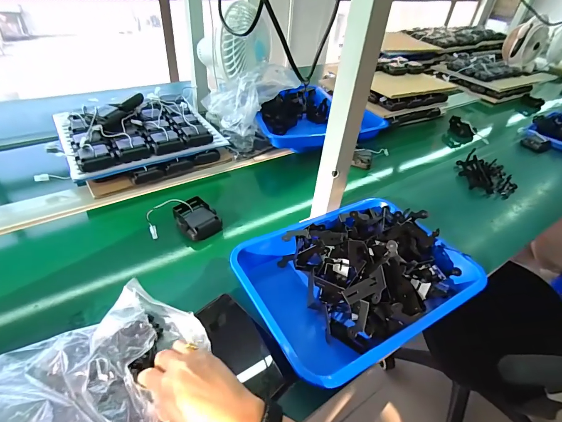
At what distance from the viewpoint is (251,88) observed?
74.9 cm

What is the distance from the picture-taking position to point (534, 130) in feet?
3.554

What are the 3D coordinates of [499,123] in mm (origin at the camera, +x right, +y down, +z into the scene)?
(1137, -453, 1633)

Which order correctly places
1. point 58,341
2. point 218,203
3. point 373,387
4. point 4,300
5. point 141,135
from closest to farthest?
point 58,341
point 4,300
point 141,135
point 218,203
point 373,387

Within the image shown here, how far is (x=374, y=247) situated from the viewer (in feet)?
1.737

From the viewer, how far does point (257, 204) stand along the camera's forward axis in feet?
3.412

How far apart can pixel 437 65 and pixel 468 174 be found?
102.1 cm

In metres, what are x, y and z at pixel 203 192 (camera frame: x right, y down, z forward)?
(-0.241, -0.057, 0.969)

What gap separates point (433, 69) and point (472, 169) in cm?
99.2

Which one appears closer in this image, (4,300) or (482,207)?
(4,300)

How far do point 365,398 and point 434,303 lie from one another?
782mm

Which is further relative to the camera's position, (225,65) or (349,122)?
(225,65)

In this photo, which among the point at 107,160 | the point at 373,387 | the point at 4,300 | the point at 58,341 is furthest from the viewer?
the point at 373,387

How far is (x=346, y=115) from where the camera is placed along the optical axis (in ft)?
1.634

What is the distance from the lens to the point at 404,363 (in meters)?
1.175

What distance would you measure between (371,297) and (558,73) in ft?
7.438

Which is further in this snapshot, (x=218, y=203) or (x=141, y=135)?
(x=218, y=203)

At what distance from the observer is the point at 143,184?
0.707 m

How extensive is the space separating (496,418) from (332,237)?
0.976 m

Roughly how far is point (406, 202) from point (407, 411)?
745 millimetres

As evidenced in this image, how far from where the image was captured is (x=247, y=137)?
840 mm

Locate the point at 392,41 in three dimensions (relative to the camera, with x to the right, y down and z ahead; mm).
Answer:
(561, -850, 1577)

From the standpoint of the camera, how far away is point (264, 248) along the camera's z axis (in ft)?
1.809
